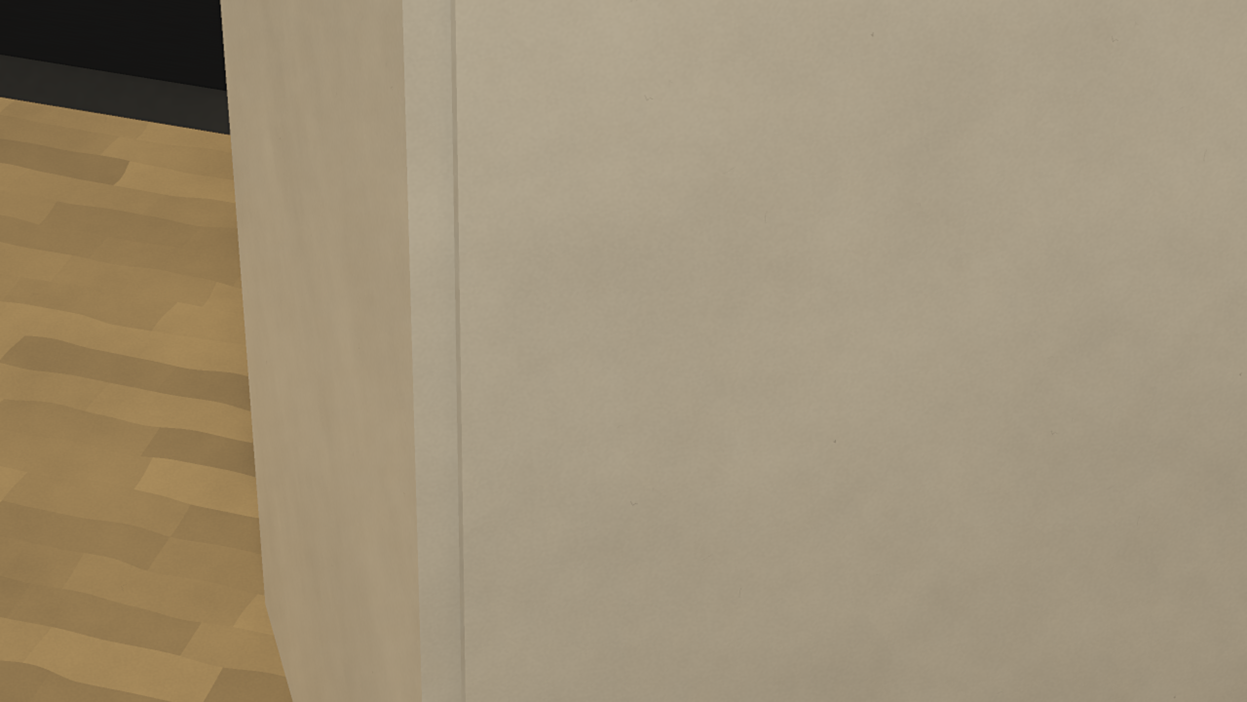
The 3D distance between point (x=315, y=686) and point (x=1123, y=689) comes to 23 cm.
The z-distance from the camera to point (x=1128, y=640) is 54 cm.
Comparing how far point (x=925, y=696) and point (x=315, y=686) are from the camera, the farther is point (x=315, y=686).
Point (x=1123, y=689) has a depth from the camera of 55 cm.
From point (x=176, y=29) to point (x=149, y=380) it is 204 cm.
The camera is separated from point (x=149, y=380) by 86 cm.
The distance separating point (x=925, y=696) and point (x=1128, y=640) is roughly 5 cm.
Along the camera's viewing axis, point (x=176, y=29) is 284 cm out.
